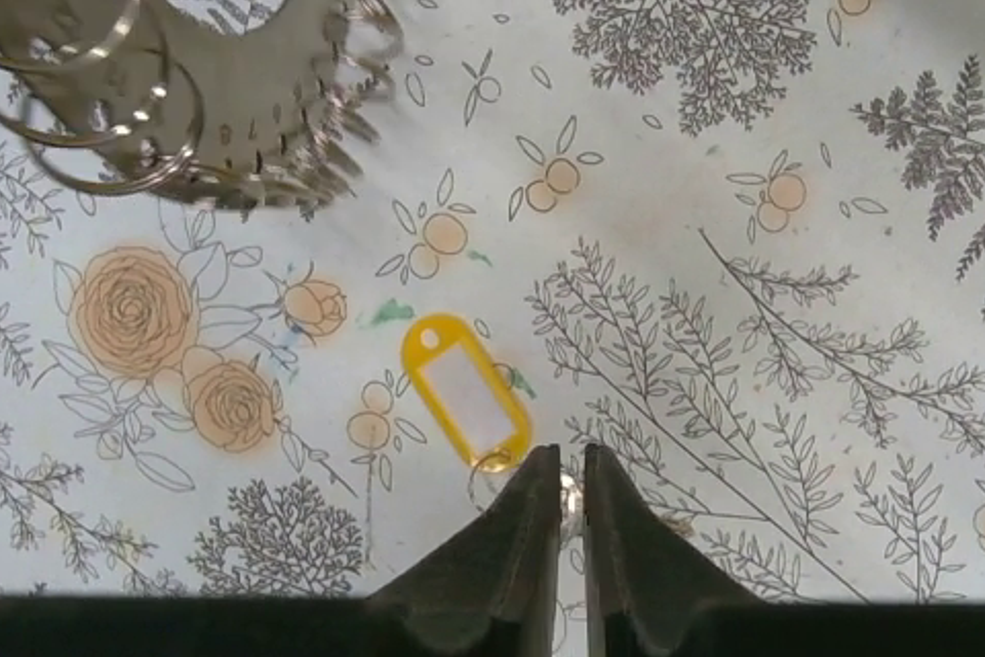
What forward advance puts the fingertips level with the yellow tag at column 450, row 372? (in inches) Use a full sentence. -> Counting only the direction the gripper points, the yellow tag at column 450, row 372 is ahead of the jaw tips by 2.5 inches.
In order to align with the yellow tag at column 450, row 372, should the arm translate left or right? Use a full sentence. -> With the gripper as reference, the yellow tag at column 450, row 372 sits to the left.
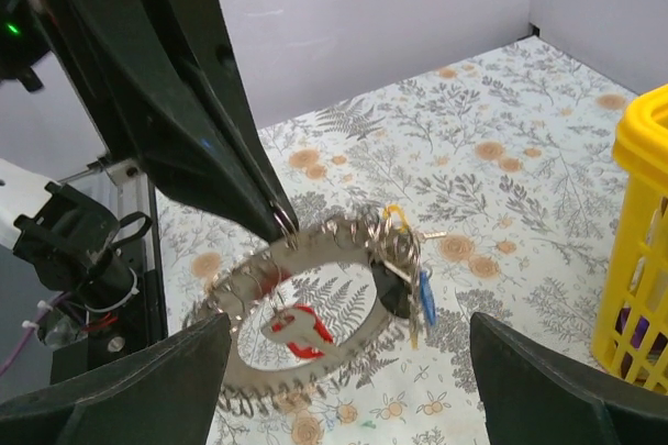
What forward advance puts the fingertips level with the yellow tag at column 389, row 209? (in inches) Use a full sentence. -> Counting only the direction the gripper points, the yellow tag at column 389, row 209 is ahead of the jaw tips by 12.4 inches.
In order to align with the yellow tag at column 389, row 209, should the arm translate left or right? Use a full sentence. -> With the gripper as reference, the yellow tag at column 389, row 209 sits to the right.
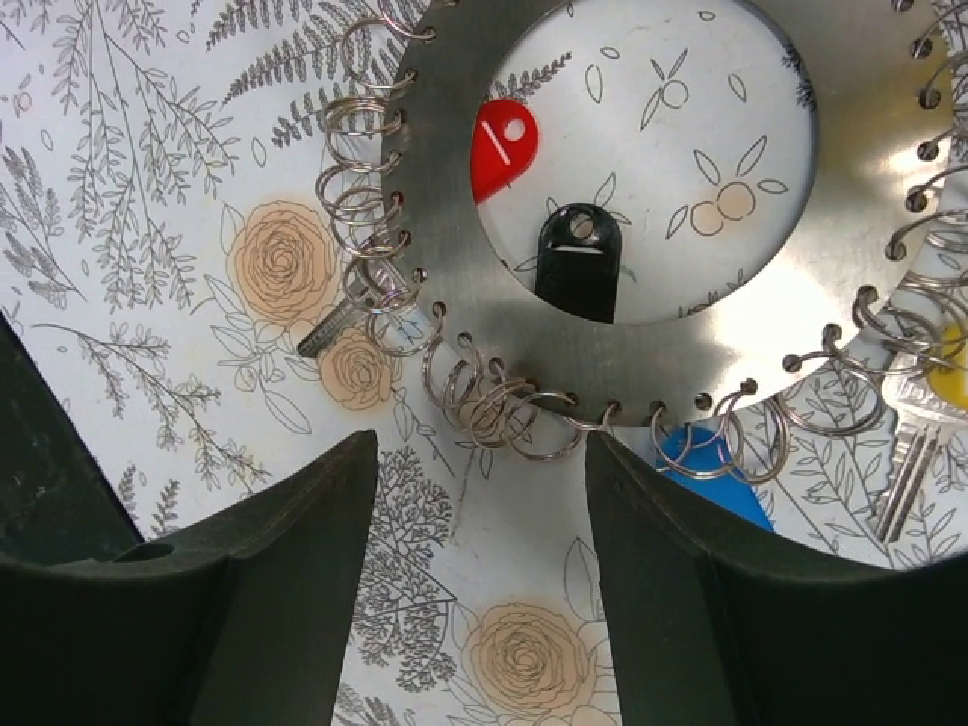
What forward advance puts the fingertips level with the yellow tag at column 943, row 386? (in inches) Use a full sentence. -> Counting only the direction the gripper points, the yellow tag at column 943, row 386 is ahead of the jaw tips by 0.3 inches.
In order to align with the yellow tag at column 943, row 386, should the arm translate left or right? Use a full sentence. -> With the gripper as reference, the yellow tag at column 943, row 386 sits to the right.
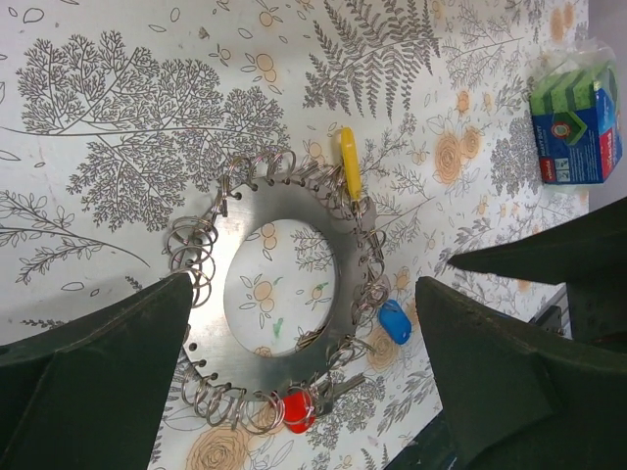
What forward advance puts the fingertips level with the blue tag at column 395, row 322? (in inches) Use a full sentence. -> Counting only the direction the gripper points, the blue tag at column 395, row 322 is ahead of the jaw tips by 2.4 inches.
In order to align with the yellow tag at column 349, row 149, should the arm translate left or right? Use a full sentence. -> With the gripper as reference, the yellow tag at column 349, row 149 sits to the right.
